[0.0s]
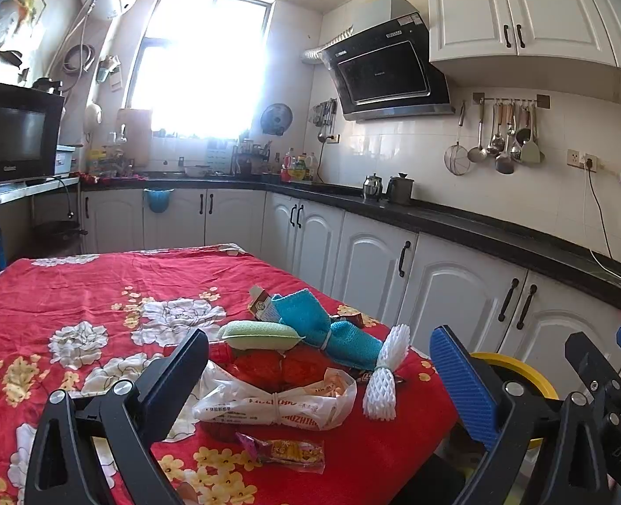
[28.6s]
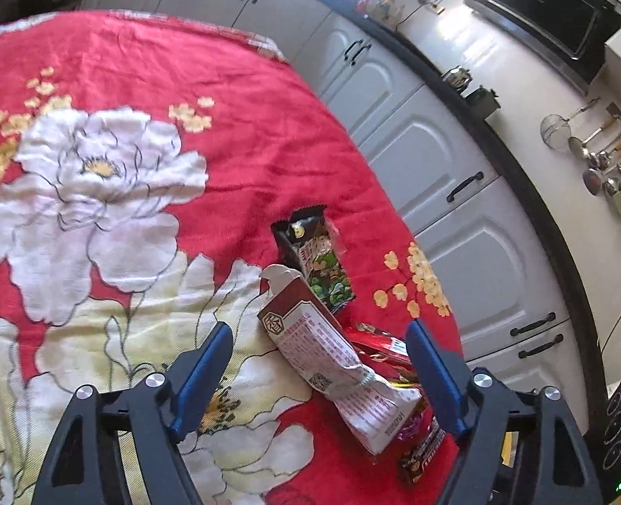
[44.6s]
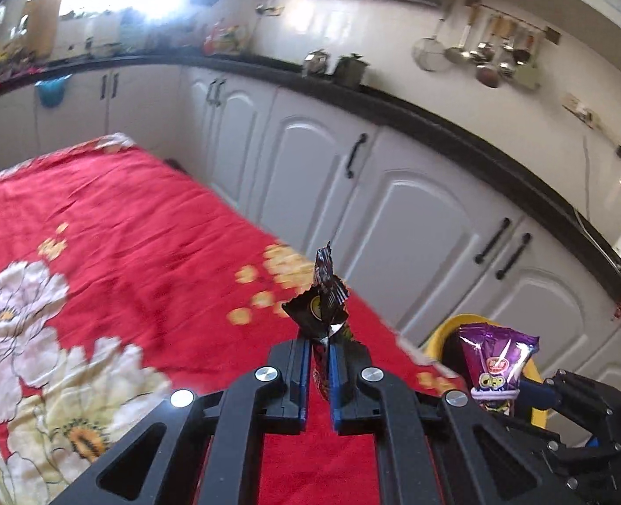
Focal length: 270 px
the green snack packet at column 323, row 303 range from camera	10.4 cm
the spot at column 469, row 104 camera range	83.1 cm
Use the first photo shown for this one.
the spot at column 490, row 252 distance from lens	61.9 cm
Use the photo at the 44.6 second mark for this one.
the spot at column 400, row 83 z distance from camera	99.2 cm
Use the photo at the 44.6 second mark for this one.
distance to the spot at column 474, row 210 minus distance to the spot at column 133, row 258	28.0 cm
